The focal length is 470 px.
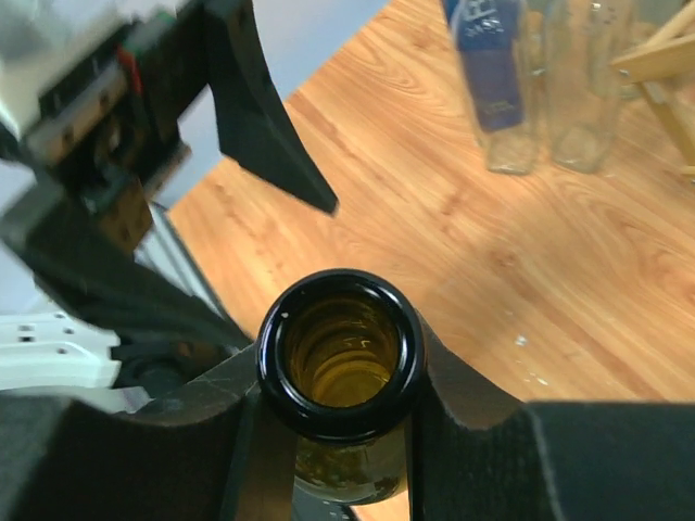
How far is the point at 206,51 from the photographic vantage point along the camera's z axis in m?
0.210

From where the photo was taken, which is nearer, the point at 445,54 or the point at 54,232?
the point at 54,232

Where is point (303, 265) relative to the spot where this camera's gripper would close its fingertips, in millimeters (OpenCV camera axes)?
(-55, -13, 420)

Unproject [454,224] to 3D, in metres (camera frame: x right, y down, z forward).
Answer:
(0.118, -0.040, 0.508)

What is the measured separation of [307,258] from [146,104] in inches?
15.12

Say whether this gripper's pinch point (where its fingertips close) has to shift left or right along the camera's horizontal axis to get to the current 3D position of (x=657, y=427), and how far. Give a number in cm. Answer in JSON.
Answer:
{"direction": "right", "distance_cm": 1.9}

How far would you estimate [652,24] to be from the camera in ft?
1.300

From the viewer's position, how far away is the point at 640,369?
38.5 centimetres

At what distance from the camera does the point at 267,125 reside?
233mm

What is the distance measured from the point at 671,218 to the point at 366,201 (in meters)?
0.319

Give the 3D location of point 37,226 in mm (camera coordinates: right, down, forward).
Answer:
(-94, -10, 146)

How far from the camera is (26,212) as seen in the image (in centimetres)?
14.6

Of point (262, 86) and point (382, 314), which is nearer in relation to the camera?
point (382, 314)

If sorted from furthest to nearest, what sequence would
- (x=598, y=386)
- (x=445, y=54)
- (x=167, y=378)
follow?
(x=445, y=54) > (x=167, y=378) > (x=598, y=386)

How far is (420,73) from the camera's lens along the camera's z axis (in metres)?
0.607

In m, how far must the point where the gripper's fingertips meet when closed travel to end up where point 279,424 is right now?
0.053

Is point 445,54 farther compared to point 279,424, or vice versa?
point 445,54

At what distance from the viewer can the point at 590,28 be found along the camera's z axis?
31.3 centimetres

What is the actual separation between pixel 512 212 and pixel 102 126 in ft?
1.323

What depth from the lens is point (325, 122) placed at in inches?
25.36

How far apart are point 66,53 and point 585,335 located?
424 millimetres

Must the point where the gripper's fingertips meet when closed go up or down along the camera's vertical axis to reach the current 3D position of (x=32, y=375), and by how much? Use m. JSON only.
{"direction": "down", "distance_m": 0.074}

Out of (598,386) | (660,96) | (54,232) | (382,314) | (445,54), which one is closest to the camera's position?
(382,314)

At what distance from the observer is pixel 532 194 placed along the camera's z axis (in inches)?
19.02

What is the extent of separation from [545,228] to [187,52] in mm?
382

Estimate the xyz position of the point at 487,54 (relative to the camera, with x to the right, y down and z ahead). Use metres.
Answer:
(0.123, -0.180, 0.400)

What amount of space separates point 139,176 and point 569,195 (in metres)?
0.408
